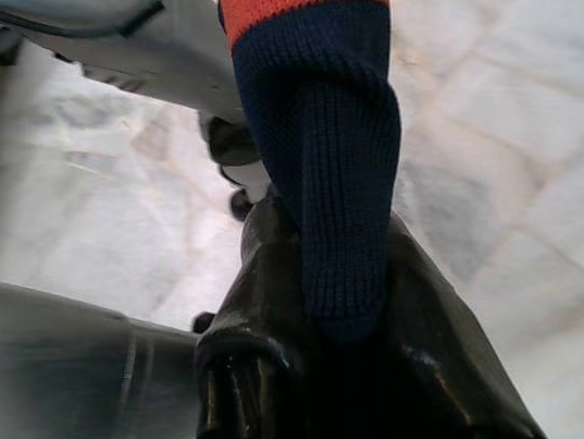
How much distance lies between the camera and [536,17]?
2.813 feet

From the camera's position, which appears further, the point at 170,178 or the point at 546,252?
the point at 170,178

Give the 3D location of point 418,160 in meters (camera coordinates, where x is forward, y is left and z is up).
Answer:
(0.828, -0.236, 0.111)

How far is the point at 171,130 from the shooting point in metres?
0.903

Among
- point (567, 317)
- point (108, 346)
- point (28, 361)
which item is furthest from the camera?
point (567, 317)

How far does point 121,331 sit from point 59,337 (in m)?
0.038

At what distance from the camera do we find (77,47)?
0.264 metres

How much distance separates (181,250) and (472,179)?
552mm

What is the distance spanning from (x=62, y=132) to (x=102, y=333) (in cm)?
86.3

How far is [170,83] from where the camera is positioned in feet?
1.099

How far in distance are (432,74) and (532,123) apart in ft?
0.672

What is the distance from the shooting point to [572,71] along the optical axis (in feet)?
2.710

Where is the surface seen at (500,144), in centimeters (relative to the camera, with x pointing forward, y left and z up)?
(80.7, -38.0, 13.8)

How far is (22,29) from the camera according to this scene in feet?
0.789

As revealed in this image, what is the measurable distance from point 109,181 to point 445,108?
0.689 meters

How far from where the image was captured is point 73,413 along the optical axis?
21.4 centimetres

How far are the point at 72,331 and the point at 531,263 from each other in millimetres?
717

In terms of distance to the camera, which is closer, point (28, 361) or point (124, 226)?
point (28, 361)

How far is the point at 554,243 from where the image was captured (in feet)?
2.418

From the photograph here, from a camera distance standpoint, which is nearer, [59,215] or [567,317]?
[567,317]

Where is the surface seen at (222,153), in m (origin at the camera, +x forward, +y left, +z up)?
(0.457, 0.073, 0.070)

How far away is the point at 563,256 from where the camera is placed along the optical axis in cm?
72.8

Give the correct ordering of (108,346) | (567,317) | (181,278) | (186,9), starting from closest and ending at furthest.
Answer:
(108,346), (186,9), (567,317), (181,278)
